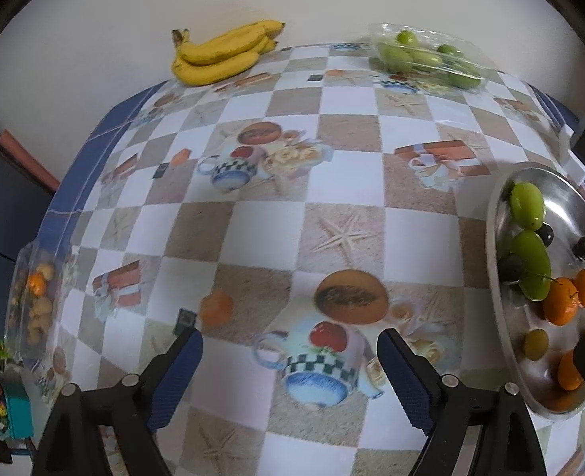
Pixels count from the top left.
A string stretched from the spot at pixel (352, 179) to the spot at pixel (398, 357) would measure 15.9 cm.
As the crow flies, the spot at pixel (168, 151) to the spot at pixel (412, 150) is 29.5 cm.
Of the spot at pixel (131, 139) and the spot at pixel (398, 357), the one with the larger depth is the spot at pixel (131, 139).
